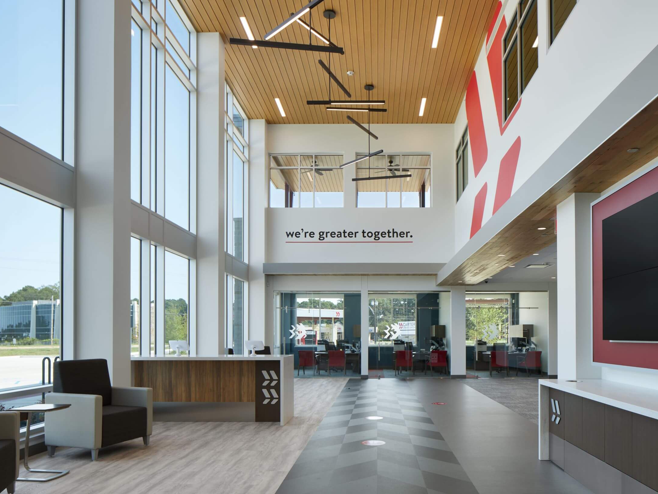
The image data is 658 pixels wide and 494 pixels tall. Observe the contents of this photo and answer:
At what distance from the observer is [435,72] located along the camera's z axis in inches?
495

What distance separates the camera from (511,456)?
6.15 meters

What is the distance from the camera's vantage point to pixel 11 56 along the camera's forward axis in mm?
5854

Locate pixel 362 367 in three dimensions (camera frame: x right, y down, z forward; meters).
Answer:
(0.93, 3.36, 16.36)

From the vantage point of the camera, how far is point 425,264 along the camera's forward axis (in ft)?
51.5

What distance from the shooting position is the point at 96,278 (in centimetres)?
666

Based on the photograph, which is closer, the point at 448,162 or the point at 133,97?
the point at 133,97

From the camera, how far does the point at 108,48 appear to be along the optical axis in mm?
6818

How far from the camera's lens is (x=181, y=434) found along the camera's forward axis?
284 inches

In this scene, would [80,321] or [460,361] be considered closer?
[80,321]

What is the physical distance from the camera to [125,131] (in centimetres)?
711

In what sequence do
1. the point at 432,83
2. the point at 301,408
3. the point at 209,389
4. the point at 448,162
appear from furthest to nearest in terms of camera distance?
the point at 448,162 > the point at 432,83 > the point at 301,408 > the point at 209,389

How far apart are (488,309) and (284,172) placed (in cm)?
708

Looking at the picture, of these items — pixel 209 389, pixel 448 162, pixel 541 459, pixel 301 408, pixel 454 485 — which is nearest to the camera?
pixel 454 485

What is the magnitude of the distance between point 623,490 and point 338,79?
980 cm

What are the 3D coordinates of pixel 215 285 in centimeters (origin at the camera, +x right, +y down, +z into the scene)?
(-220, 74, 1122)

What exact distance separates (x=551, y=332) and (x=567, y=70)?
41.1 ft

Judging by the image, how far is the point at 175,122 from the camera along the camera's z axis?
10.4 metres

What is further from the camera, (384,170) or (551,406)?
(384,170)

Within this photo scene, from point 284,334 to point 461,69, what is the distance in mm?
8685

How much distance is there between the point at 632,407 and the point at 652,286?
1089 mm

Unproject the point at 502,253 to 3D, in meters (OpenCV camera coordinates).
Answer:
(3.09, 0.12, 10.44)

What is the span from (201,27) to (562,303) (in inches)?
328
